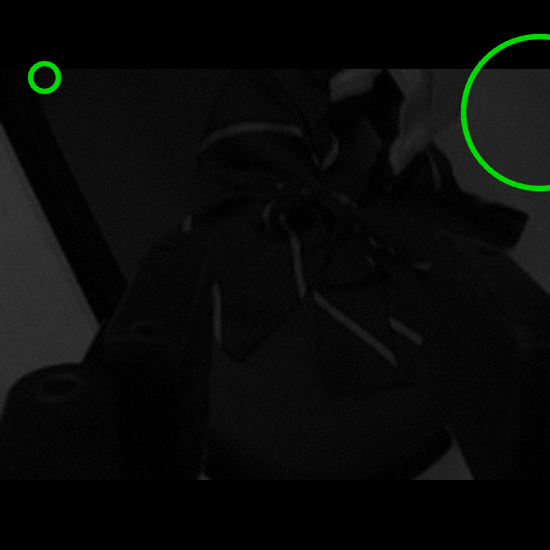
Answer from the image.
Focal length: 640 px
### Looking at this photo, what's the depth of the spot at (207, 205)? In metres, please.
roughly 0.275 m

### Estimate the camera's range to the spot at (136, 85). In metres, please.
roughly 0.290 m

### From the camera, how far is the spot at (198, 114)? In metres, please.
roughly 0.287 m

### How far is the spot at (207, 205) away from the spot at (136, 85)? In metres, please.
roughly 0.070 m

